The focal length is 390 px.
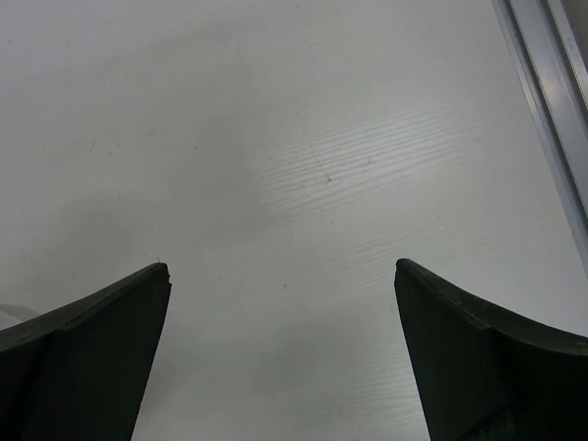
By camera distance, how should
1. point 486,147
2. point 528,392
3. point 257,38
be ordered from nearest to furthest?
point 528,392 < point 486,147 < point 257,38

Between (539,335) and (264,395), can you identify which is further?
(264,395)

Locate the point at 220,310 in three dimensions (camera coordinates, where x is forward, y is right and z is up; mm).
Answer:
(345, -65, -79)

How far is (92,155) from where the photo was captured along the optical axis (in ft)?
1.20

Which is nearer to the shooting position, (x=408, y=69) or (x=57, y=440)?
(x=57, y=440)

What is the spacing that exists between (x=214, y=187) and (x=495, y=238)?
24.4 cm

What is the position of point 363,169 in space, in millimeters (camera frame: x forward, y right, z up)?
(337, 60, 43)

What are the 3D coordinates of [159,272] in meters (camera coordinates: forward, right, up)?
(0.140, -0.048, -0.018)

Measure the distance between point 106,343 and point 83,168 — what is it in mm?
316

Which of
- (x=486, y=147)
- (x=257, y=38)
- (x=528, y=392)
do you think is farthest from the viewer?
(x=257, y=38)

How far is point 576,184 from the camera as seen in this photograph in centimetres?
32.3

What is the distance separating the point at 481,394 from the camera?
0.08m

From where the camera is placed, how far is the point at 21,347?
73 mm

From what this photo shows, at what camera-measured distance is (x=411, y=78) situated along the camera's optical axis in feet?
1.10

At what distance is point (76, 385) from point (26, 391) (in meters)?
0.02

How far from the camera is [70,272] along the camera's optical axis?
0.36 meters

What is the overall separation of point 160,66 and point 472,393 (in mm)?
369

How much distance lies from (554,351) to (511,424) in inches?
0.70

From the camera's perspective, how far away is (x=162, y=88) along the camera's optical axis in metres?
0.36

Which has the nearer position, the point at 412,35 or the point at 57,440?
the point at 57,440

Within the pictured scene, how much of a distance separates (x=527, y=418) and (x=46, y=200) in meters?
0.41

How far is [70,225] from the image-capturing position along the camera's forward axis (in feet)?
1.20

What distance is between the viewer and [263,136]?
348mm
